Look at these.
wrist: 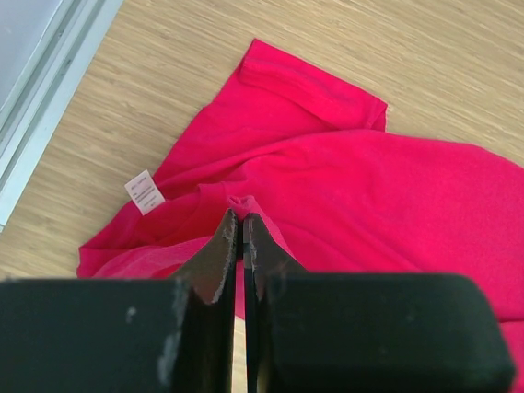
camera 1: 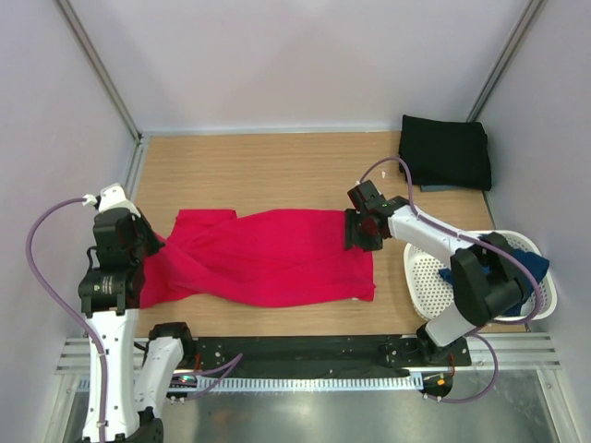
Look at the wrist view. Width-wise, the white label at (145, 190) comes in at 2.5cm.
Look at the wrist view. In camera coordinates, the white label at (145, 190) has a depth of 35.1cm.
